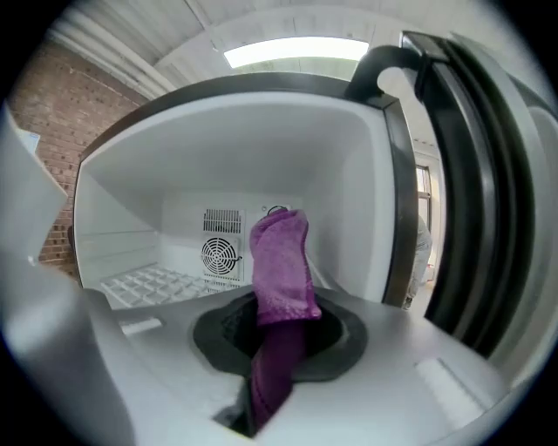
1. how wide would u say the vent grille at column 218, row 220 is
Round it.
0.05 meters, roughly.
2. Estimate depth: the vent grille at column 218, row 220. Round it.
It's about 0.28 meters away.
